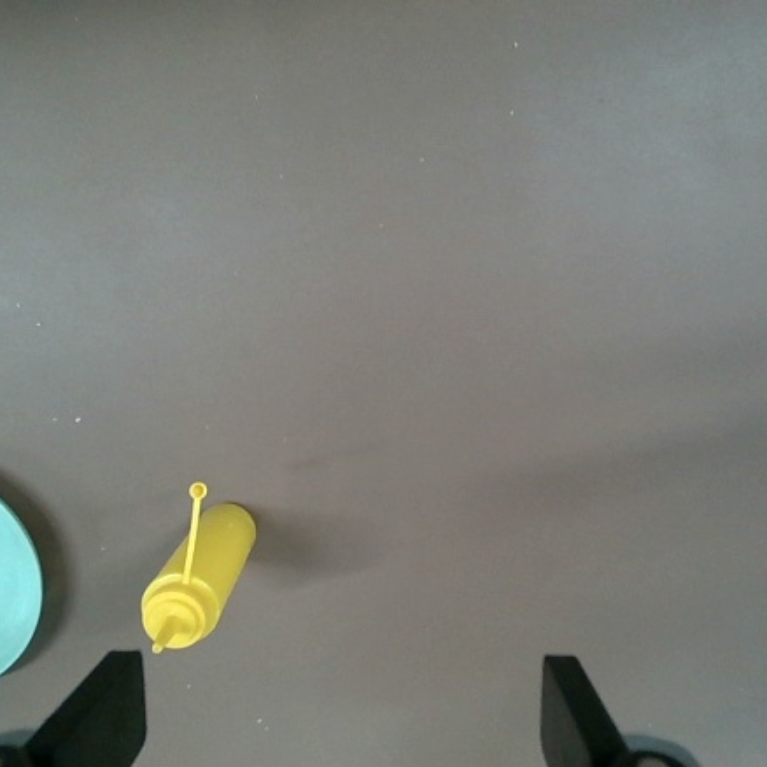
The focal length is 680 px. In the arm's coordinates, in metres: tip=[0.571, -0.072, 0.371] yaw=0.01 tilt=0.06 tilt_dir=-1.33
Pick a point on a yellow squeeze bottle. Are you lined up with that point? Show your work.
Yellow squeeze bottle: pixel (186, 596)
Where the gripper would land: (370, 420)
Offset right in the image ≈ -0.107 m
Offset up in the image ≈ -0.079 m
Image right, in the arm's axes = (cos(yaw), sin(yaw)) = (cos(0.01), sin(0.01)) = (1.000, 0.010)
Image up, in the arm's axes = (-sin(yaw), cos(yaw)) = (-0.010, 1.000)
Move = offset right × image right + offset up × image up = -0.107 × (1.000, 0.010) + (-0.079) × (-0.010, 1.000) = (-0.106, -0.080) m
Target = tip + move = (0.571, -0.072) + (-0.106, -0.080) = (0.465, -0.152) m
Distance to move = √((-0.106)² + (-0.080)²) = 0.133 m
Lined up (within 0.02 m)? 0.133 ≥ 0.02, so no
